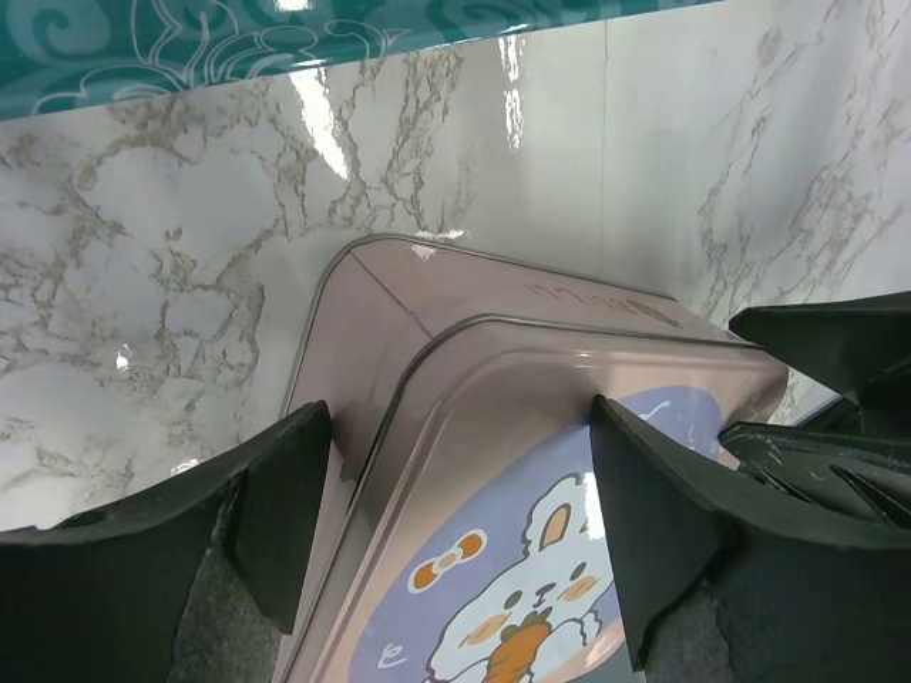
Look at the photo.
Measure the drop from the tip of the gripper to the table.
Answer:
4.9 centimetres
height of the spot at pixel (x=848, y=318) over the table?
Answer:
5.5 centimetres
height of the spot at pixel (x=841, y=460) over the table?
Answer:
9.5 centimetres
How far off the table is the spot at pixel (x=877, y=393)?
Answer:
7.1 centimetres
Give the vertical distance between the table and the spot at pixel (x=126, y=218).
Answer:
0.0 centimetres
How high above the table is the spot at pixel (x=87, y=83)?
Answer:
1.5 centimetres
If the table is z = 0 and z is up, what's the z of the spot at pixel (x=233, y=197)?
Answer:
0.0 centimetres
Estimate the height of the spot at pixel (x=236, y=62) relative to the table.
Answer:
1.6 centimetres
